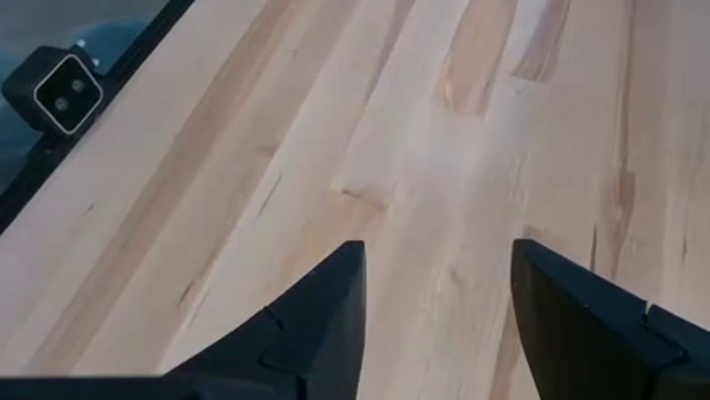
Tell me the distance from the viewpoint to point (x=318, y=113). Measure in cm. roughly 39.0 centimetres
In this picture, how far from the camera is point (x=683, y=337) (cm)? roughly 6.3 centimetres
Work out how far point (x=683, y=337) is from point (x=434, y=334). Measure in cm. roughly 24.2 centimetres
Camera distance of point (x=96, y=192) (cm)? roughly 36.7 centimetres
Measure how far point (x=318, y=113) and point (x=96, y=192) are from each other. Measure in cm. roughly 16.0 centimetres
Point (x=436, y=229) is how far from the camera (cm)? roughly 33.3 centimetres
